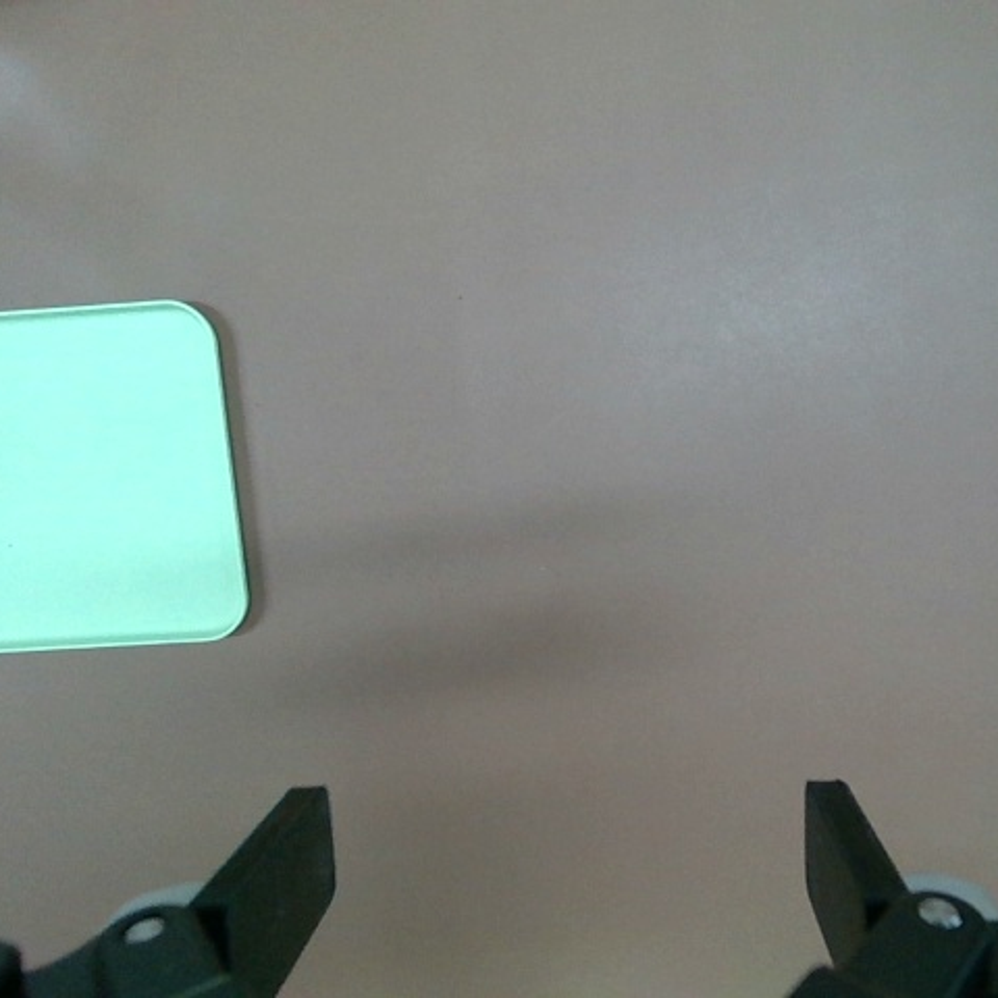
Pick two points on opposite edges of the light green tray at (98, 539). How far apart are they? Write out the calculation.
True span ≈ 26.5 cm
Edge pixels: (81, 308), (101, 644)
Span in the image = √((101 - 81)² + (644 - 308)²) = 337 px
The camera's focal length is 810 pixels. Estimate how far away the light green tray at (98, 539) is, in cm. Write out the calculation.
Depth = focal length × true span / span in the image = 810 × 26.5 / 337 = 63.7 cm
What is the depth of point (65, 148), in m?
0.598
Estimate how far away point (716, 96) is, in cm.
58.2
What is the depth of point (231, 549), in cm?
62.9
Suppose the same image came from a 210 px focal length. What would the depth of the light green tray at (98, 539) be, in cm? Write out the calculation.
Depth = focal length × true span / span in the image = 210 × 26.5 / 337 = 16.5 cm
